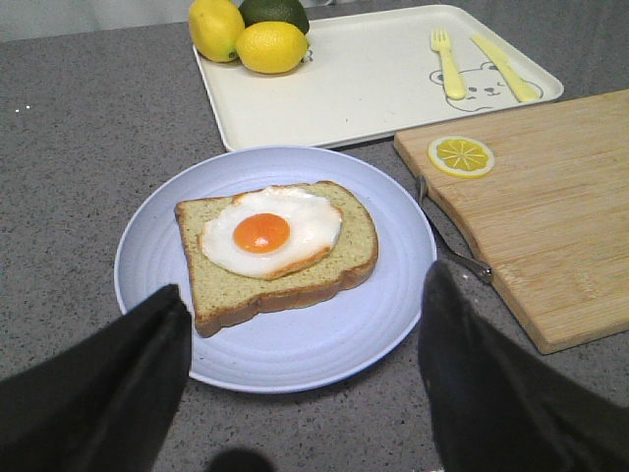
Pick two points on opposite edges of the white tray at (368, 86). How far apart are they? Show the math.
True span ≈ 37.7 cm
Edge pixels: (212, 107), (510, 45)
Span in the image = √((510 − 212)² + (107 − 45)²) = 304 px
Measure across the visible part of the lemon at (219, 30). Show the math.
True span ≈ 6.3 cm
Edge pixels: (190, 30), (242, 30)
Span in the image = 242 − 190 = 52 px
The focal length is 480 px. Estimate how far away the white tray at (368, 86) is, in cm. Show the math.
Depth = focal length × true span ÷ span in the image = 480 × 37.7 ÷ 304 = 59.5 cm
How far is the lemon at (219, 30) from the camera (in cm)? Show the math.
Depth = focal length × true span ÷ span in the image = 480 × 6.3 ÷ 52 = 58.2 cm
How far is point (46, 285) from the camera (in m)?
0.356
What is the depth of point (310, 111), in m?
0.517
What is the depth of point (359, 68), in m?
0.584
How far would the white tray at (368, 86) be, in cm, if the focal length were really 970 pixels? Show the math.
Depth = focal length × true span ÷ span in the image = 970 × 37.7 ÷ 304 = 120.3 cm
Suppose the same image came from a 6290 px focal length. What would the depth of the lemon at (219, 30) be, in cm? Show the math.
Depth = focal length × true span ÷ span in the image = 6290 × 6.3 ÷ 52 = 762.1 cm
